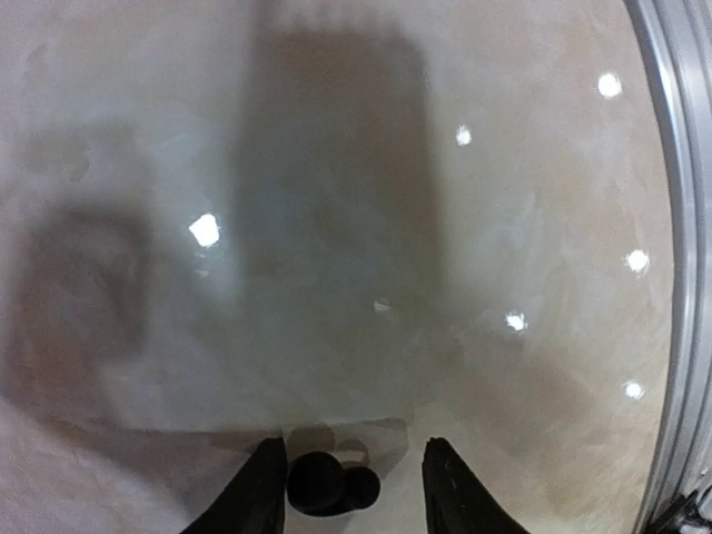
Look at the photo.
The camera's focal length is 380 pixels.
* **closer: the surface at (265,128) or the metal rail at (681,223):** surface at (265,128)
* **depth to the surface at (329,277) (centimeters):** 8.7
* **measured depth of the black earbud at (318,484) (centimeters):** 9.2
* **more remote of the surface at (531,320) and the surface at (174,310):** surface at (531,320)
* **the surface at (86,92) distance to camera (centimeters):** 6.5
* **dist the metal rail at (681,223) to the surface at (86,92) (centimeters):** 19.8
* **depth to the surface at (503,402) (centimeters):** 10.9
